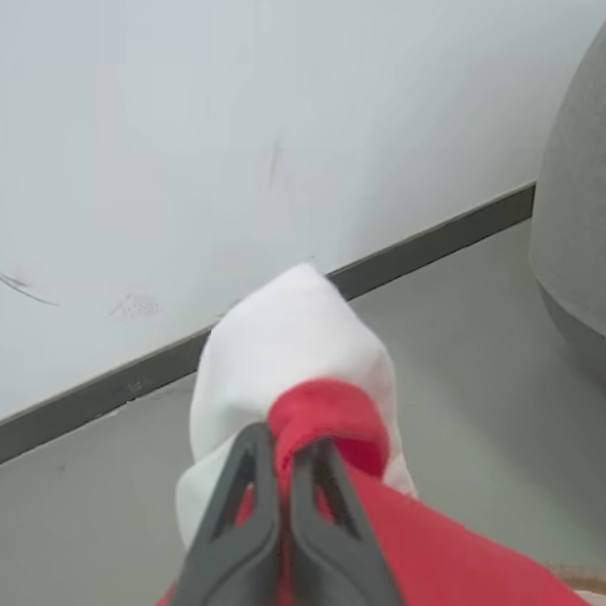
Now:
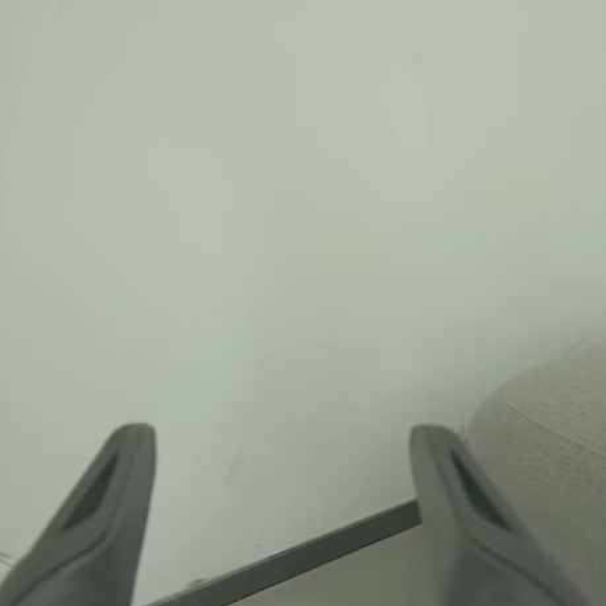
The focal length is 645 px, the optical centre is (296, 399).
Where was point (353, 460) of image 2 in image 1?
[417, 147]
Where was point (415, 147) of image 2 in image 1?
out of view
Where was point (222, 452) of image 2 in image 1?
[255, 139]
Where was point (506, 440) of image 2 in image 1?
out of view
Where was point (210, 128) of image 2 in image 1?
out of view
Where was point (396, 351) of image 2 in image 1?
out of view
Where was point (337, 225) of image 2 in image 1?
out of view
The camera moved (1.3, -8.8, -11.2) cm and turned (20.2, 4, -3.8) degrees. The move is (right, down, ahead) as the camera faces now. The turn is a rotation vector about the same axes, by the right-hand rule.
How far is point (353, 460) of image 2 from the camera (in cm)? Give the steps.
Same point in image 1: (417, 147)
Lens distortion: small
Without the rotation = (417, 147) rotated by (-20.2, -4, 3.8) degrees = (372, 394)
Disparity in y = 394 - 460 = -66 px
Pixels from centre = 394 - 399 = -5 px
Depth = (focal length * move down - pixels from centre * move ahead) / disparity = (645 * (-8.8) - (-5) * (-11.2)) / (-66) = (-5676 - 56) / (-66) = -5732 / (-66) = 86.8 cm
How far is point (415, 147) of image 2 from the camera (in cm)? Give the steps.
Same point in image 1: out of view, so can't triangulate
Depth ~ 72.2 cm
